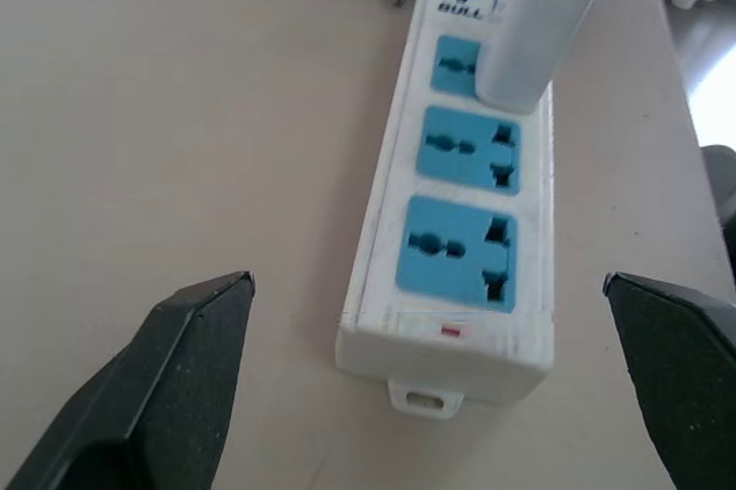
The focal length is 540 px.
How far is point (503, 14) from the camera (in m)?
0.162
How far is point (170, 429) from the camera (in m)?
0.066
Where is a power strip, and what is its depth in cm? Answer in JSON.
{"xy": [448, 306], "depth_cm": 13.8}
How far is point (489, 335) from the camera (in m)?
0.135
